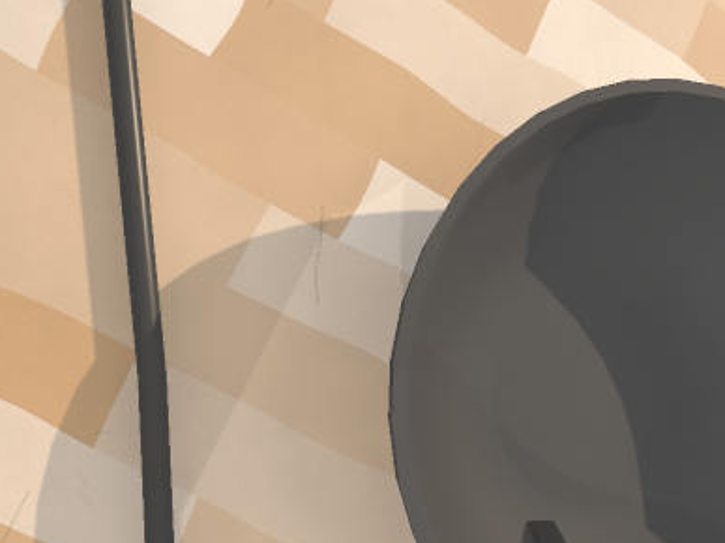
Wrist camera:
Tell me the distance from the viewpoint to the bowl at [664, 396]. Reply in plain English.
The bowl at [664, 396] has a depth from the camera of 239 millimeters.

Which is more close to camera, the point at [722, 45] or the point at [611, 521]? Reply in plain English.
Of the point at [722, 45] and the point at [611, 521], the camera is closer to the point at [611, 521].

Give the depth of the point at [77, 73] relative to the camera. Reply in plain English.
Seen from the camera, the point at [77, 73] lies at a depth of 195 millimeters.

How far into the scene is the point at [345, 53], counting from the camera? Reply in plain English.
The point at [345, 53] sits 220 millimeters from the camera.

